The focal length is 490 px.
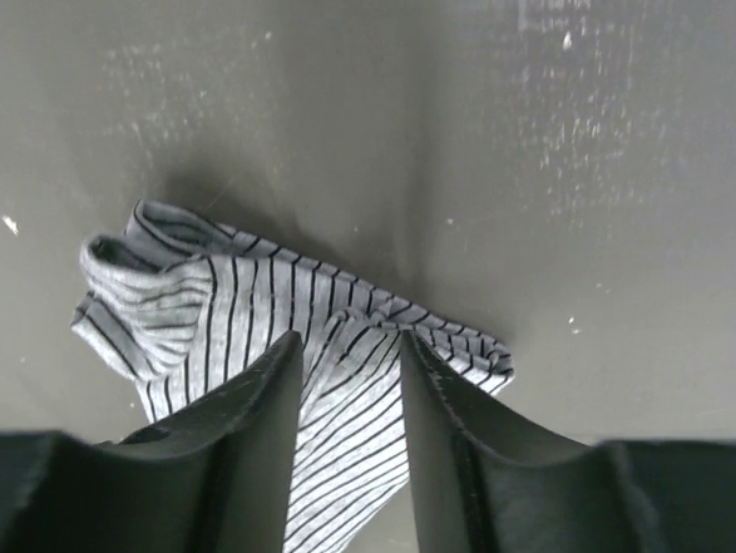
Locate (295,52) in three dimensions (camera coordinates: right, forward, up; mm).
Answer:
(-17, 115, 53)

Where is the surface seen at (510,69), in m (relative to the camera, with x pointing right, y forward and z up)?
(0.033, 0.113, 0.048)

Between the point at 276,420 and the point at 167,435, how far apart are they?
0.03 metres

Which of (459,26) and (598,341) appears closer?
(459,26)

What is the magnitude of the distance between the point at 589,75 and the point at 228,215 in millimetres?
102

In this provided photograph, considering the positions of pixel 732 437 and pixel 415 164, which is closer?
pixel 415 164

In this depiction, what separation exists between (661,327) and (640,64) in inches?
3.29

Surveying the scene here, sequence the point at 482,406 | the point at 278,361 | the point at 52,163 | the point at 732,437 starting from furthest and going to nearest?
1. the point at 732,437
2. the point at 52,163
3. the point at 278,361
4. the point at 482,406

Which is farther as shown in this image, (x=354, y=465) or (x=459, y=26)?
(x=354, y=465)

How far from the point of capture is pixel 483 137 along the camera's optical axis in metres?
0.12

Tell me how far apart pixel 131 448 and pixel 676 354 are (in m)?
0.16

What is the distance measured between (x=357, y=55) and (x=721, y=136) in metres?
0.09

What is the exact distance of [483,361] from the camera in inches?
6.36

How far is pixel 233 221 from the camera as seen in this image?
146mm

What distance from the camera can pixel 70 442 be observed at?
0.113ft

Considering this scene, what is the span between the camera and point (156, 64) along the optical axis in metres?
0.12

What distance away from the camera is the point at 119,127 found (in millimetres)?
131

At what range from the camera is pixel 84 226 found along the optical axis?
15.2 centimetres

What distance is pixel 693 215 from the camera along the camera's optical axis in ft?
0.43

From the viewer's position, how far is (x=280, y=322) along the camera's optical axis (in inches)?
5.88

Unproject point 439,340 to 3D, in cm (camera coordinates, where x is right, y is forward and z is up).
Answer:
(2.3, 15.9, -2.1)

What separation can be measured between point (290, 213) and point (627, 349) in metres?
0.12

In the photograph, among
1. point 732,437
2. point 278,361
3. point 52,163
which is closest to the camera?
point 278,361
